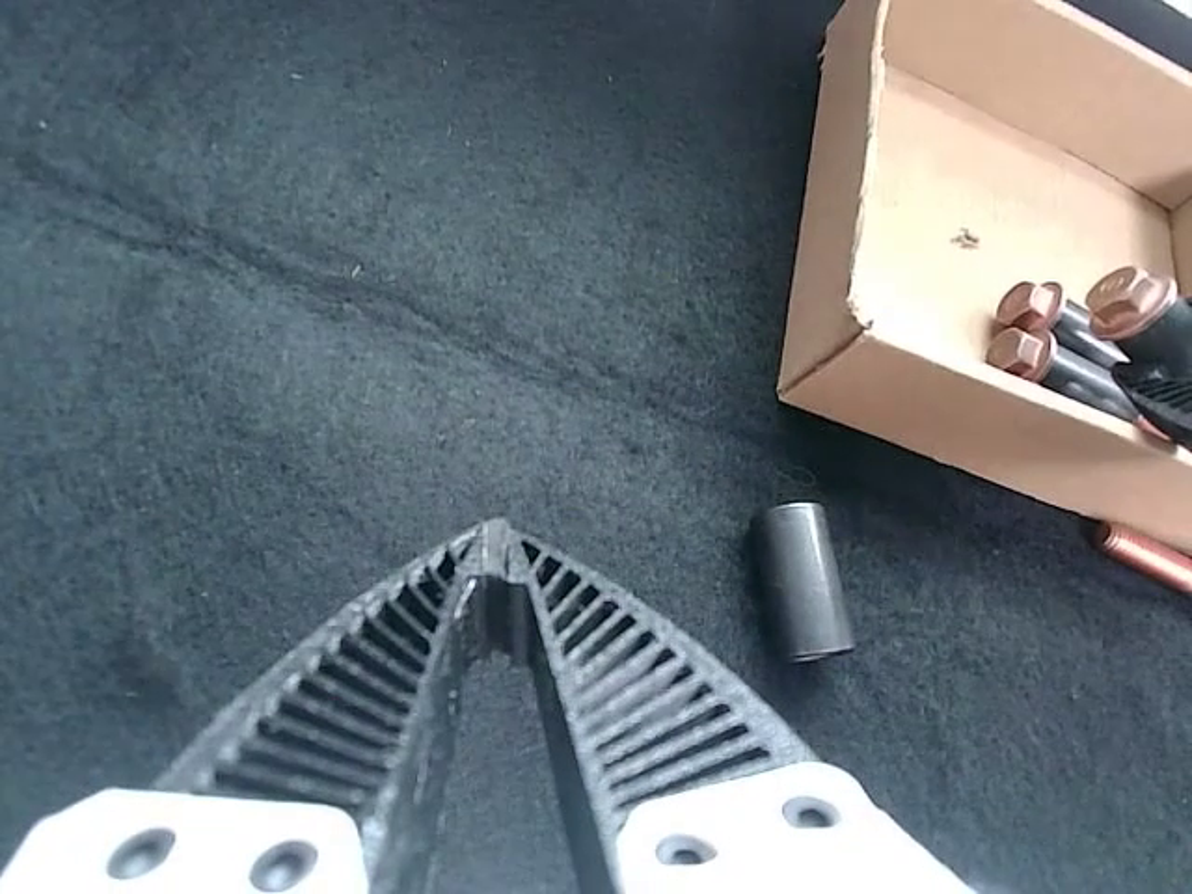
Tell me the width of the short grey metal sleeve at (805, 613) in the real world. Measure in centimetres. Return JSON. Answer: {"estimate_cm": 1.7}
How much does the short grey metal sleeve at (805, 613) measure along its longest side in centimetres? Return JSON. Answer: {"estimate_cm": 3.4}
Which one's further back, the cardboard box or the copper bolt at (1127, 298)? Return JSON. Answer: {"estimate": "cardboard box"}
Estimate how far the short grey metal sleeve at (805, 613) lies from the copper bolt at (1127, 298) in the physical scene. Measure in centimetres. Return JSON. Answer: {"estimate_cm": 10.4}
